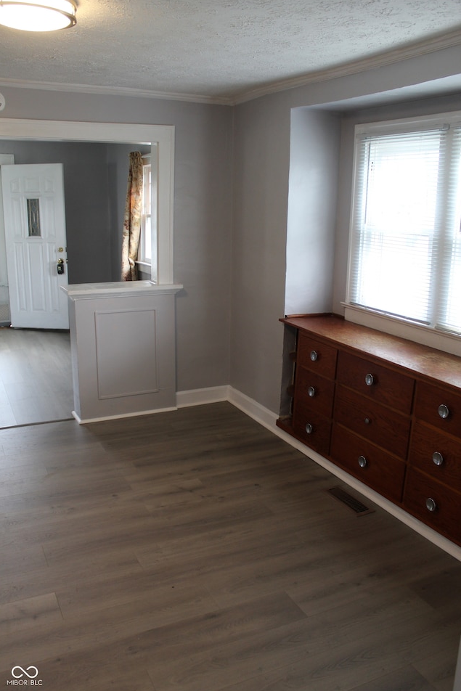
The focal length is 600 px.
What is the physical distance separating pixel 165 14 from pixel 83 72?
1.38 meters

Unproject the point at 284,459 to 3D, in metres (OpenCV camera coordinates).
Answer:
(0.36, 0.76, 4.02)

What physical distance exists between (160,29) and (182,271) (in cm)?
219

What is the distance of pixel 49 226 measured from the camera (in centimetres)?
709

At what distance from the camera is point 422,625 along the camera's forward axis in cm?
248

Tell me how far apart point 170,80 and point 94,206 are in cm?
382

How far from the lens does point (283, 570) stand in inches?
111

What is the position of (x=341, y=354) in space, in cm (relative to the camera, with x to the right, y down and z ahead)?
(68, 6, 363)

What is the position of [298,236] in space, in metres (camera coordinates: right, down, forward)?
(0.47, -0.76, 4.13)

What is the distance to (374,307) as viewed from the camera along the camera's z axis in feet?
13.0

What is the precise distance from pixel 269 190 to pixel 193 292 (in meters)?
1.05

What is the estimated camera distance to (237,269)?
481 centimetres

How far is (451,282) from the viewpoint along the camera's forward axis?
3.36m

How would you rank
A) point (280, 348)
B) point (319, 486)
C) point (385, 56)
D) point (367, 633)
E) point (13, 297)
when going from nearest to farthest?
point (367, 633) < point (385, 56) < point (319, 486) < point (280, 348) < point (13, 297)

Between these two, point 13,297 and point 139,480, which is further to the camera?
point 13,297

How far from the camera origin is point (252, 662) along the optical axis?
2273mm

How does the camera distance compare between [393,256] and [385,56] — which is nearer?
[385,56]

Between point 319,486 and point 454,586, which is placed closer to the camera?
point 454,586

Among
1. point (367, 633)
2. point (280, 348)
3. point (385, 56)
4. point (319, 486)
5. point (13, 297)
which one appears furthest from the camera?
point (13, 297)

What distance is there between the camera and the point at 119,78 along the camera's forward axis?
3.84m

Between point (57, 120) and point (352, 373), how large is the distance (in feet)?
8.65

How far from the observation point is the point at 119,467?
12.6ft

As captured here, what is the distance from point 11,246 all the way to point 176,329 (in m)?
3.36
